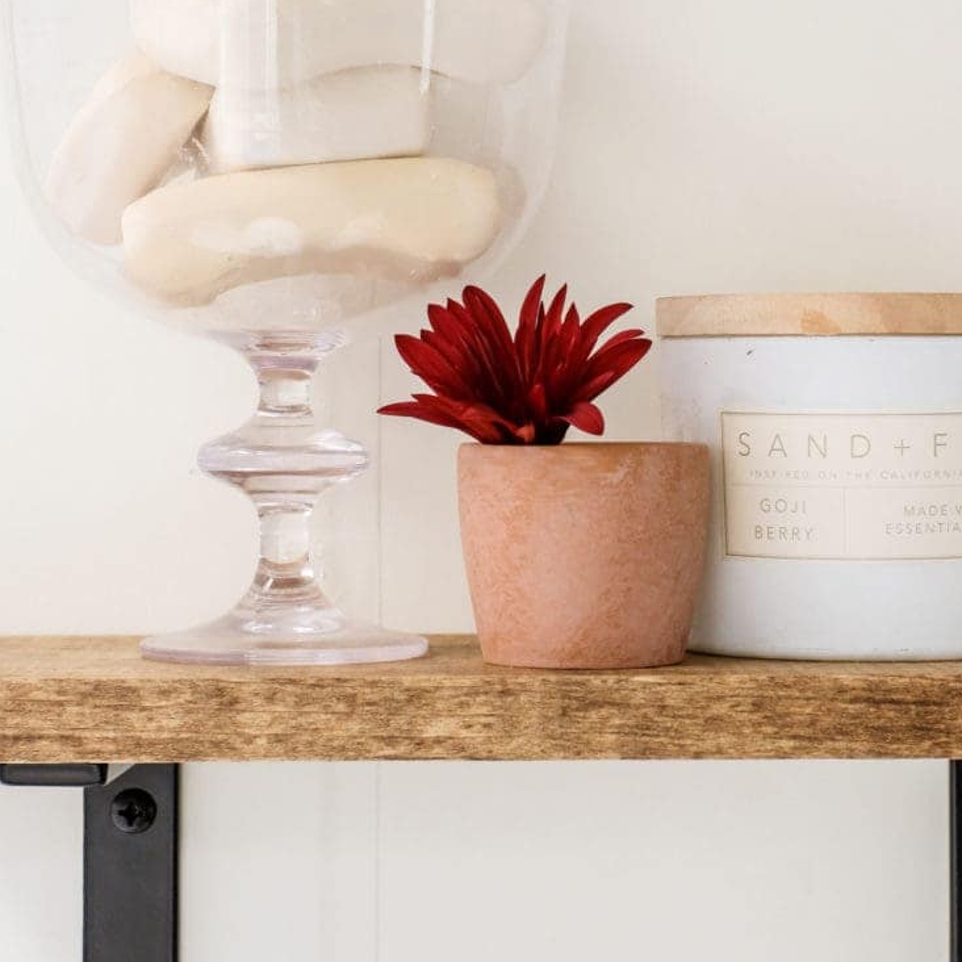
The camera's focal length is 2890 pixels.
Q1. How wide do my fingers need to spread to hold the terracotta pot at (584, 549)?
a. 4.4 inches
b. 2.4 inches
c. 1.3 inches
A1. b.

Q2. How far back from the lens is the glass jar base foot at (284, 641)?
a. 29.8 inches
b. 10.8 inches
c. 18.0 inches
A2. a.

Q3. distance the white candle jar at (882, 469) and the wooden candle lid at (869, 316)
a. 2.4 inches
b. 1.0 inches
c. 3.6 inches
d. 1.6 inches
A3. d.

